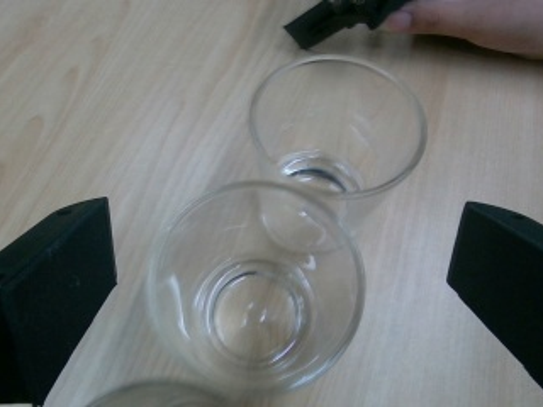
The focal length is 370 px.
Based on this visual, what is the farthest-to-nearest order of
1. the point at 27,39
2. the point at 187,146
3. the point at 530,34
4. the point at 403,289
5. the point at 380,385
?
the point at 27,39
the point at 530,34
the point at 187,146
the point at 403,289
the point at 380,385

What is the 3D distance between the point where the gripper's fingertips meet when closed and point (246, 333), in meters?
0.10

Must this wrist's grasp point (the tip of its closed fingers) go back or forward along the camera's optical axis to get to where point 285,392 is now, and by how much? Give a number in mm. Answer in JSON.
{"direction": "forward", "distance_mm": 68}

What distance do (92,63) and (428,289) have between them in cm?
28.4

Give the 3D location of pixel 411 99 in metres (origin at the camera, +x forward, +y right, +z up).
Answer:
(0.268, 0.099, 0.074)

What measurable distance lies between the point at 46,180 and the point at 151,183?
0.07m

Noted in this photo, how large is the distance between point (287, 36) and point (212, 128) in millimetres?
106

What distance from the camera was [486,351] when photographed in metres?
0.20

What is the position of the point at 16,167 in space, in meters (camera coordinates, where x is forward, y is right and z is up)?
(0.235, -0.172, 0.025)

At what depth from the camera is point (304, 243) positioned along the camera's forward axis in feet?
0.69

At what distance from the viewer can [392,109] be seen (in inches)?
10.43

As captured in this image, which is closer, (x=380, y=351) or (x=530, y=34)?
(x=380, y=351)

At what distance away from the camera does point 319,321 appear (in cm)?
19.8

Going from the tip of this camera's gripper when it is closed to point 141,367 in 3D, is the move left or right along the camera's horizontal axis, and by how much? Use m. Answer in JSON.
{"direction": "left", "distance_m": 0.070}

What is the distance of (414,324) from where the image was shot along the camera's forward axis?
0.20m

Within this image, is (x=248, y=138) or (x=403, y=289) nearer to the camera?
(x=403, y=289)

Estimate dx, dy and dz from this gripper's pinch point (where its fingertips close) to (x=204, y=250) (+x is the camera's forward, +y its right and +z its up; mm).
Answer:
(101, -42, -20)

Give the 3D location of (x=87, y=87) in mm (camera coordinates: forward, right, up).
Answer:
(267, -138, 87)

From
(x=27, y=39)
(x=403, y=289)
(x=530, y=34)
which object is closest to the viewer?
(x=403, y=289)

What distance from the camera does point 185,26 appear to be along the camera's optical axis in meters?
0.30

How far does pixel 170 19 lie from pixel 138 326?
0.804ft

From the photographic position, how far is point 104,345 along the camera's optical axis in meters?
0.19

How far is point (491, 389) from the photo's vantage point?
189mm

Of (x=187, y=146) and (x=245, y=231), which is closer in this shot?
(x=245, y=231)

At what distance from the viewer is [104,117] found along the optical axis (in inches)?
10.04

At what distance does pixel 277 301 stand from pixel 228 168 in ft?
0.30
